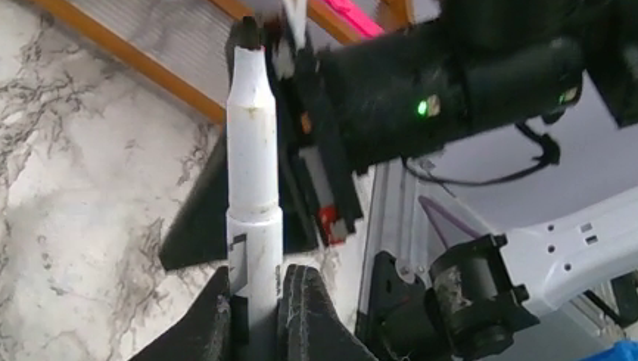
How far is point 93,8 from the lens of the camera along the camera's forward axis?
548 millimetres

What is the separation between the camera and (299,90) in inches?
9.91

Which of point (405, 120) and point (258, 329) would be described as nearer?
point (258, 329)

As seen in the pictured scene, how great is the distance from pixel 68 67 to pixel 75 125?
58mm

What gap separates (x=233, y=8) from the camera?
69.0cm

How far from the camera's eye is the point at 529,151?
829mm

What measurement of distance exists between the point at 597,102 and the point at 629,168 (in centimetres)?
11.2

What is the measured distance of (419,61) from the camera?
0.882 ft

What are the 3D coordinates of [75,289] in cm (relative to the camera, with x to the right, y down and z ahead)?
(-15.7, 7.0, 40.3)

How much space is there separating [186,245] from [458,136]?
136 mm

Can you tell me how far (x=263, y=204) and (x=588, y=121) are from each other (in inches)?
30.14

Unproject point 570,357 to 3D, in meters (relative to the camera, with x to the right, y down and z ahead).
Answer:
(0.344, 0.243, 0.877)

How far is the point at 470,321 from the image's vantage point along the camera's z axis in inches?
20.20

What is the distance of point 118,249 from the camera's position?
0.443 metres

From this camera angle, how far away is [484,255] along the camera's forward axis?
524 millimetres

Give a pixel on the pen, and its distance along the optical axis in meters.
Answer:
(255, 171), 0.107 meters

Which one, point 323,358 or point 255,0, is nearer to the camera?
point 323,358

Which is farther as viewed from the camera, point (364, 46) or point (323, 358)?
point (364, 46)
